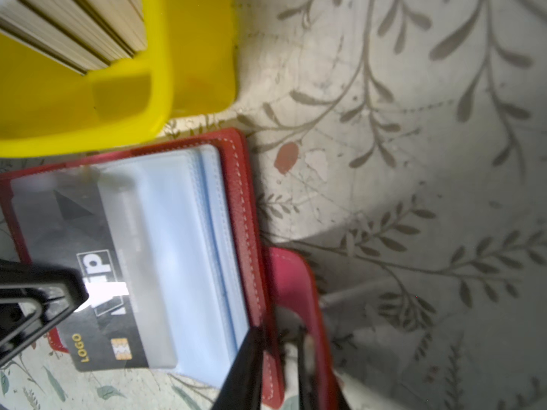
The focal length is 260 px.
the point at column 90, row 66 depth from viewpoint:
10.2 cm
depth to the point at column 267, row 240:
9.6 cm
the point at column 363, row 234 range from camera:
8.1 cm
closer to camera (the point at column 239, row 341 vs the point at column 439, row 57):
The point at column 439, row 57
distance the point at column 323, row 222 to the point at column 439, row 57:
5.3 cm
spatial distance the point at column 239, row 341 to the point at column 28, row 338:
9.7 cm
